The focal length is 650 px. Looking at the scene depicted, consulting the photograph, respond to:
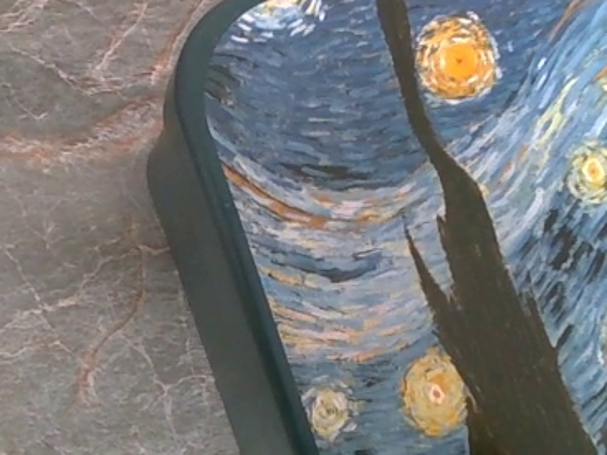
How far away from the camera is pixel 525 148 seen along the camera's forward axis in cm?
10.2

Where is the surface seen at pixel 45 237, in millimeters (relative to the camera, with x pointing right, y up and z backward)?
(-60, -2, -146)

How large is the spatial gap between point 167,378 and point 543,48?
0.344 feet

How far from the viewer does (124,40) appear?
15.6 cm

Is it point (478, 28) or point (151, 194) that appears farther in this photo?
point (151, 194)

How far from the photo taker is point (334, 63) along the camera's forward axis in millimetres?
94

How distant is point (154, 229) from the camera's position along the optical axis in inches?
6.09

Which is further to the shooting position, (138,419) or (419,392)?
(138,419)

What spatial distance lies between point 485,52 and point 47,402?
0.382ft

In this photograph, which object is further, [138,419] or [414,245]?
[138,419]

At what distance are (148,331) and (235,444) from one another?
0.035m

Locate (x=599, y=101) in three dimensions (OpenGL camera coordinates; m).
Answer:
(0.044, 0.019, -0.106)

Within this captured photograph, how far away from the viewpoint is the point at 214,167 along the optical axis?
88mm

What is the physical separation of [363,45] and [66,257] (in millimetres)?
89

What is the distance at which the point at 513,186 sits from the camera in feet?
0.331

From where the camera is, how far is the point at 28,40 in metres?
0.148

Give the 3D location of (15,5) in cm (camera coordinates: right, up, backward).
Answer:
(-6.8, 5.2, -14.8)

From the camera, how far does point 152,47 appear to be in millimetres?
158

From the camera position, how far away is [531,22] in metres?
0.103

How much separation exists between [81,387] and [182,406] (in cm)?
2.5
